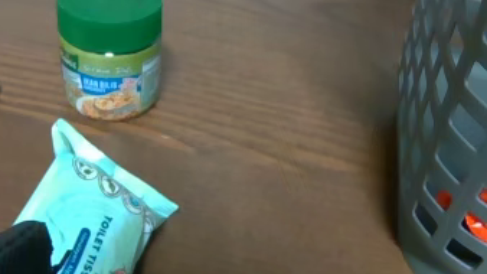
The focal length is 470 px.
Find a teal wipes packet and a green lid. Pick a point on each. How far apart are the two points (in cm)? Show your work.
Teal wipes packet: pixel (101, 211), depth ≈ 22.4 cm
Green lid: pixel (108, 3), depth ≈ 29.7 cm
Offset across the image ≈ 11.5 cm
Depth offset = 29.7 − 22.4 = 7.3 cm
Straight-line distance = √(offset across the image² + depth offset²) = √(11.5² + 7.3²) = 13.6 cm
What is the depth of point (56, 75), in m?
0.360
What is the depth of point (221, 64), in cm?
41.4
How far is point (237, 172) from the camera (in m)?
0.319
